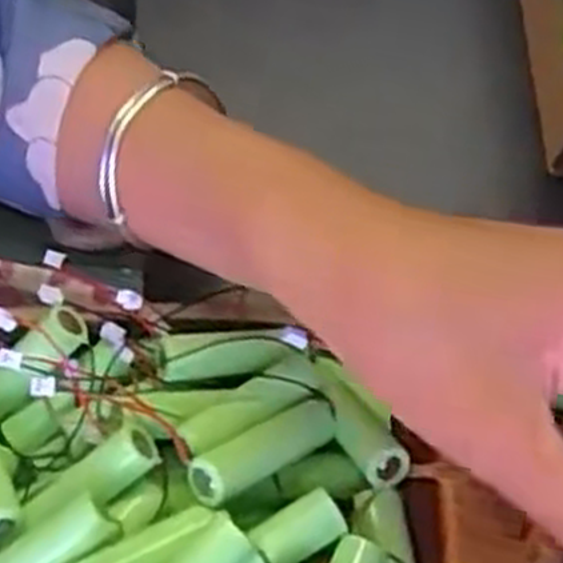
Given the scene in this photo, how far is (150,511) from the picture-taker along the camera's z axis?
0.307 m

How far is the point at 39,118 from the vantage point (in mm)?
339

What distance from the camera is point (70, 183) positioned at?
35.0 cm

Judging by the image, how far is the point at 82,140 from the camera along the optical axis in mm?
339

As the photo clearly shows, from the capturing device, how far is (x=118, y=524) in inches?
11.83

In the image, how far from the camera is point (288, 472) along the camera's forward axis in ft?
1.043

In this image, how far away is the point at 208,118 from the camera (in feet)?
1.048

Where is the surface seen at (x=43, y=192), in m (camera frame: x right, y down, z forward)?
(-0.083, -0.031, 0.357)

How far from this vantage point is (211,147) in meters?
0.307

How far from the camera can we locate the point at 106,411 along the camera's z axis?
0.324 meters
